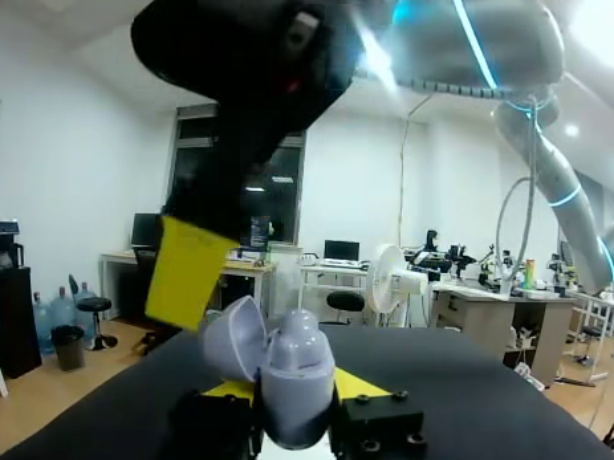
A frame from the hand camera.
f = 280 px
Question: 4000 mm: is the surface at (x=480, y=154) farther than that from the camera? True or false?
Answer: false

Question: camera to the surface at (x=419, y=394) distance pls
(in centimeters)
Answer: approximately 32.9 cm

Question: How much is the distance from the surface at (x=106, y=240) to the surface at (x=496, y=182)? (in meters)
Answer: approximately 4.243 m

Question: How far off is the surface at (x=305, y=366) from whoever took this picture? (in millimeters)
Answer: approximately 79 mm

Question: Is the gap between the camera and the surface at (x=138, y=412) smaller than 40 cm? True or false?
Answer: true

